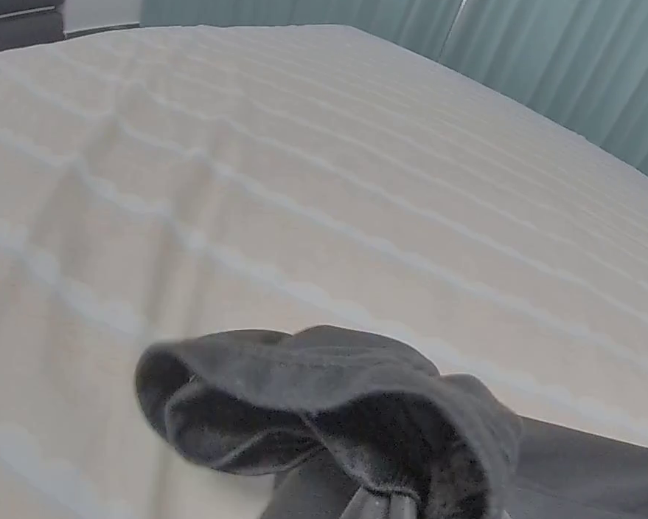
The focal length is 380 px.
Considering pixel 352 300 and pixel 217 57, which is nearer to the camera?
pixel 352 300

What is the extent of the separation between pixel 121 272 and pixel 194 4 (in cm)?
206.6

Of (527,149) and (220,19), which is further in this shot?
(220,19)

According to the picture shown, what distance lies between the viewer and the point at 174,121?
13.78 inches

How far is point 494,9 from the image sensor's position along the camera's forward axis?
1.218 m

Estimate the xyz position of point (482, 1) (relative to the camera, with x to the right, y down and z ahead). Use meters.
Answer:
(0.554, -1.012, 1.222)

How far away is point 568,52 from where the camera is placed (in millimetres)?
1170

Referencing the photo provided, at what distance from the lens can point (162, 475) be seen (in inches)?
5.41

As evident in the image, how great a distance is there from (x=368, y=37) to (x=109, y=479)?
133.8 centimetres

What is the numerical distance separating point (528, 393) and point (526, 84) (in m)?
1.513

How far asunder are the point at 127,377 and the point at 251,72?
1.534 ft

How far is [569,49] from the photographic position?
116.2 centimetres

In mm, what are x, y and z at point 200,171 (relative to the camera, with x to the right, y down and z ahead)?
(-97, -67, 297)

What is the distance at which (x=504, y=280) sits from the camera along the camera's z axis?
0.287m

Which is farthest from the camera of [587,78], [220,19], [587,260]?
[220,19]

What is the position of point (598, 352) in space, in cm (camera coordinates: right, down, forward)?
(21.0, 7.4, 24.2)

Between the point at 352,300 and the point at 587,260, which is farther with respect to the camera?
the point at 587,260

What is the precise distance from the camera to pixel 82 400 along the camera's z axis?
15.1cm

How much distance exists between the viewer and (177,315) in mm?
196

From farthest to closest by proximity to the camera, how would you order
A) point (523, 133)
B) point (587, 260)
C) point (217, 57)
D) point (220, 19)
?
point (220, 19) > point (523, 133) > point (217, 57) > point (587, 260)

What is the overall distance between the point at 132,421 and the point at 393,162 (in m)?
0.339

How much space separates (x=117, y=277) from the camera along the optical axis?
0.203 m

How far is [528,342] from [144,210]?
0.273 metres
